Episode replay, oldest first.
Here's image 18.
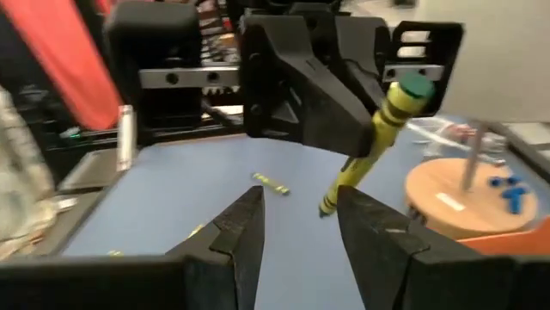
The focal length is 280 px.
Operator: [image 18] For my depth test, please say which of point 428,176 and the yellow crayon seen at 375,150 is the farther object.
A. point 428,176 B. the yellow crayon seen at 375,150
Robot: A
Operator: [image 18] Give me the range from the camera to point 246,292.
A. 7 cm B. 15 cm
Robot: A
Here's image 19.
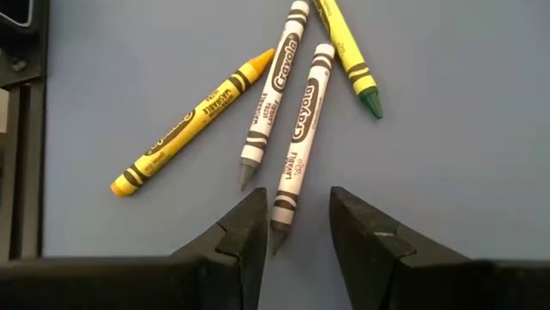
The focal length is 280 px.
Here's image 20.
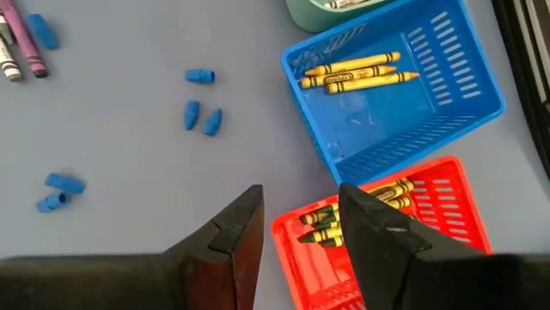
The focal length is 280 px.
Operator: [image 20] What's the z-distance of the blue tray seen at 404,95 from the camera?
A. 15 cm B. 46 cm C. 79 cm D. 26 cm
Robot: D
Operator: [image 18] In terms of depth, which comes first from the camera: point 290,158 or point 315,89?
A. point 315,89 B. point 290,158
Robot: A
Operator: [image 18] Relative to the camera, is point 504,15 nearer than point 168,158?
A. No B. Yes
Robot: B
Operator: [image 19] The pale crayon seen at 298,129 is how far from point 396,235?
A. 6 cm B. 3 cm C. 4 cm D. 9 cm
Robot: A
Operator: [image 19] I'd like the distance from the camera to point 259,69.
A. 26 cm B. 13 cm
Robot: B
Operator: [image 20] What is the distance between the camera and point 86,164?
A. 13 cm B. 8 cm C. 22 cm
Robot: C
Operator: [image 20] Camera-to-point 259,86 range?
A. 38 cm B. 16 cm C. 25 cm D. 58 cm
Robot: C
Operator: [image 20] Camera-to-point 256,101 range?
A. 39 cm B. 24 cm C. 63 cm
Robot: B
